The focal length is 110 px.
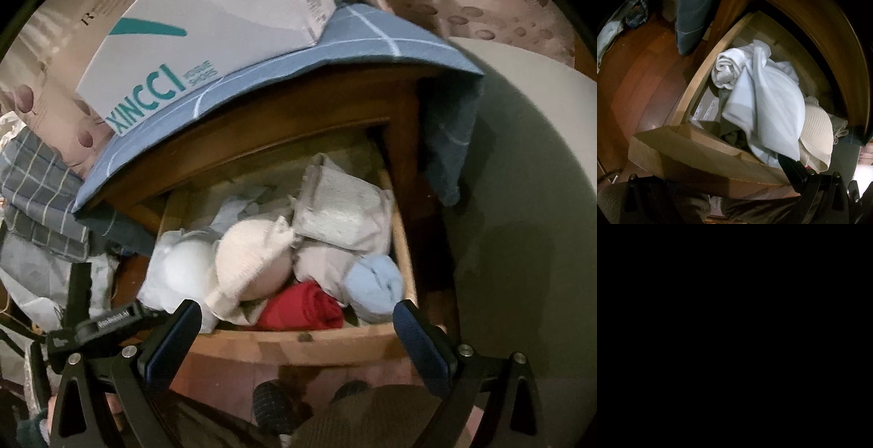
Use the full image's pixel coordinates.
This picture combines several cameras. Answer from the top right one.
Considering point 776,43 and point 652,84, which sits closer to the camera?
point 776,43

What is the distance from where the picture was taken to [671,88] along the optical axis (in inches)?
15.20

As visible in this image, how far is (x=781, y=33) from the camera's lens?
175mm

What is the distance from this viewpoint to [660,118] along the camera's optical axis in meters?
0.37

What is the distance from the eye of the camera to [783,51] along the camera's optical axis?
0.23 meters

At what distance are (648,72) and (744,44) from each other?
0.45m

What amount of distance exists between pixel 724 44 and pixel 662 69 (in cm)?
42.0

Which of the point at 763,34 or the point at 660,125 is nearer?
the point at 763,34

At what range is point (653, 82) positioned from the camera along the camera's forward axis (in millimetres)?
354

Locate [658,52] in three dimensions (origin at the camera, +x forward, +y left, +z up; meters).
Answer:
(0.349, 0.372, 0.327)

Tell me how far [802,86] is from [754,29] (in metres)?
0.21

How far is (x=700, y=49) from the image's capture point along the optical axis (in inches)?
16.70

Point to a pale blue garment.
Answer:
(769, 110)

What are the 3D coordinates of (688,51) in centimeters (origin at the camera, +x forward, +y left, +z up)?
(20.9, 11.2, 16.8)

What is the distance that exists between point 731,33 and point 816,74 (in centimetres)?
28.1

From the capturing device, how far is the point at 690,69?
0.41 meters

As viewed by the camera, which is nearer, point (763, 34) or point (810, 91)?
point (763, 34)

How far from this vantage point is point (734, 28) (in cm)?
11.4
